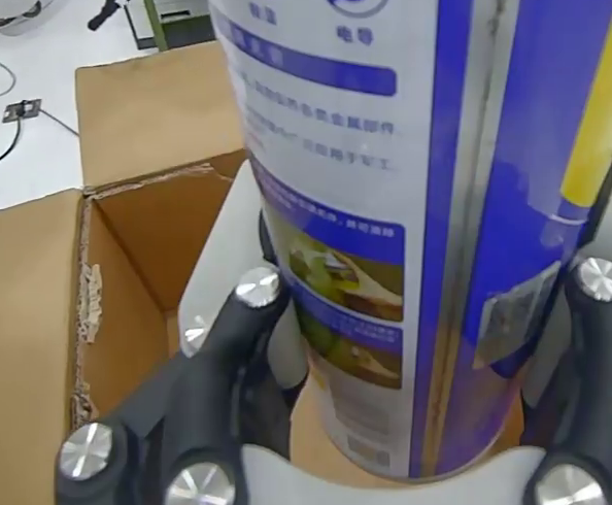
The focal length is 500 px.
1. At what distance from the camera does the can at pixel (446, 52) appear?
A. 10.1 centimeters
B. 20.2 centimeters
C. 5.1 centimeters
C
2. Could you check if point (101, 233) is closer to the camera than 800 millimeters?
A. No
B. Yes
B
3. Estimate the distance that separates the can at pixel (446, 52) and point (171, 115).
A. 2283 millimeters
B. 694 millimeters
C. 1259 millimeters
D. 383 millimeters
D
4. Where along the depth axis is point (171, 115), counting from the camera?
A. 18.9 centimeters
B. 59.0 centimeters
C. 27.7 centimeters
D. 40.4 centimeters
D
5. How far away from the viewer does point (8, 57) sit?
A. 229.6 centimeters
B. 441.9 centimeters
A
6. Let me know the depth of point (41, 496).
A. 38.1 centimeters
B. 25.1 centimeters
B
